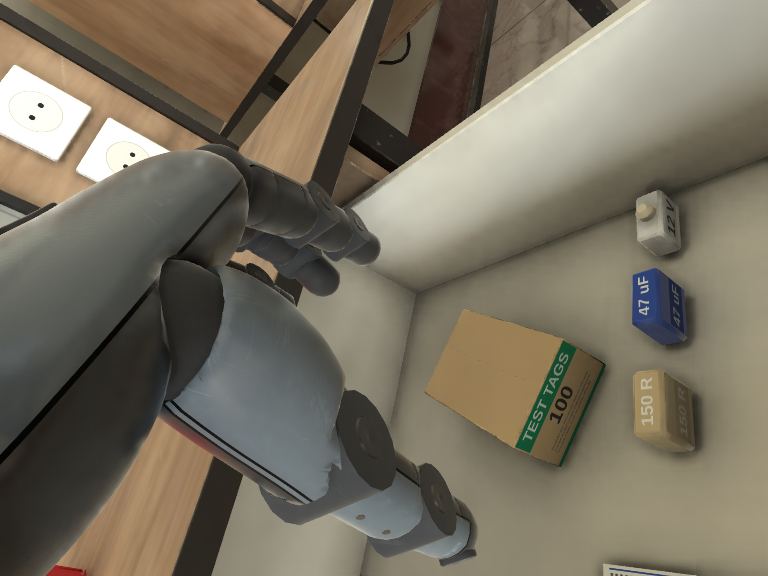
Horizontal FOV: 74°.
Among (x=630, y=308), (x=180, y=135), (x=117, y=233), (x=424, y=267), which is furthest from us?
(x=180, y=135)

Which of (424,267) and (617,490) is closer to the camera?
(617,490)

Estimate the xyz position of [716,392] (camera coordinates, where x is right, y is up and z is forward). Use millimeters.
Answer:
(171, -54, 260)

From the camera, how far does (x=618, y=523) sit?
0.270m

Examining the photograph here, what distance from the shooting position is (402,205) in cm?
40.4

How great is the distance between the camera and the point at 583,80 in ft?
0.894

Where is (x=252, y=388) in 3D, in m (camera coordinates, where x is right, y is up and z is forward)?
(-0.022, -0.017, 0.086)

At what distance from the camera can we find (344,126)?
366 mm

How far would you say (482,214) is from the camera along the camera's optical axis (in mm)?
393

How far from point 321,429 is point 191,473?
20.9 centimetres

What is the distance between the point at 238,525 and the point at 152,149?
1.547 ft

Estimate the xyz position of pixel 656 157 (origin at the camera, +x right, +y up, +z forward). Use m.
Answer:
(0.166, 0.080, 0.308)

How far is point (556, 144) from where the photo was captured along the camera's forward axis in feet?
1.036

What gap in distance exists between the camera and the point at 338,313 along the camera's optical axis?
1.538 ft

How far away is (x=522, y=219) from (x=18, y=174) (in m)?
0.529

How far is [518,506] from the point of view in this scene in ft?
1.063

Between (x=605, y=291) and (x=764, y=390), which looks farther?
(x=605, y=291)

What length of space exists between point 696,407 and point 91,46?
1.342m

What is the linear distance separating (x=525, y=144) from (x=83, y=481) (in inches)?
12.24

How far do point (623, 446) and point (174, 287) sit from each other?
0.920ft

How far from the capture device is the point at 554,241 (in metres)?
0.402

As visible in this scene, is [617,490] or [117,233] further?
[617,490]

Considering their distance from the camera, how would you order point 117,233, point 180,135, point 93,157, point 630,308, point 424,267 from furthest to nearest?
point 180,135 > point 93,157 > point 424,267 > point 630,308 > point 117,233
